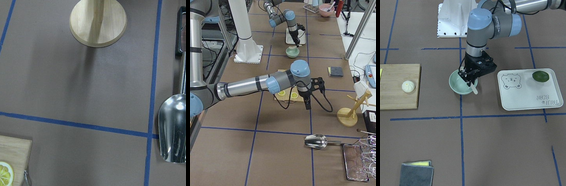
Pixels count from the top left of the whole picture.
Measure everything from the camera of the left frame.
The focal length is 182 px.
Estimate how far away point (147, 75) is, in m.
0.445
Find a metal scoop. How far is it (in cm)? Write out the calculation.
Location: (180, 129)
Edges: (182, 55), (182, 162)
Apparent size = 162 − 55 = 107 px
Real size ≈ 23.1 cm
Depth = focal length × real size / apparent size = 182 × 23.1 / 107 = 39.3 cm
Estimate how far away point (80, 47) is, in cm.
47.0
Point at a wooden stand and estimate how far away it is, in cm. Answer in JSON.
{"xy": [98, 20], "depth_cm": 46.3}
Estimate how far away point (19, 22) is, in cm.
49.5
